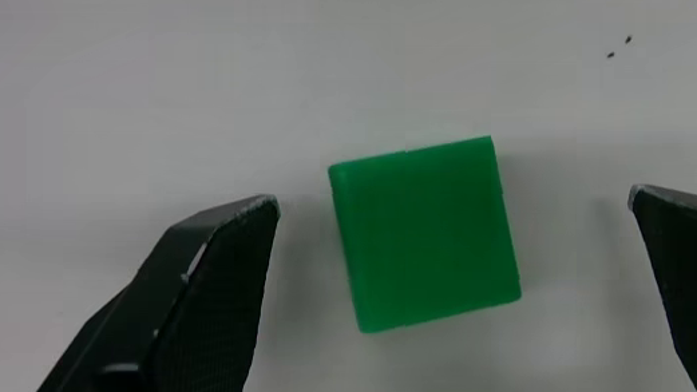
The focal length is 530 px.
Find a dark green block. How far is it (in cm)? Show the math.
Location: (422, 233)
Edges: (409, 151), (441, 317)
Span in the image = √((441 − 409)² + (317 − 151)²) = 169 px
Real span ≈ 2.8 cm
Distance = focal length × real span / span in the image = 530 × 2.8 / 169 = 8.8 cm
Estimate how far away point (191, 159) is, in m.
0.105
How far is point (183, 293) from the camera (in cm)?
6.3
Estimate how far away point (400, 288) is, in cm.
8.8
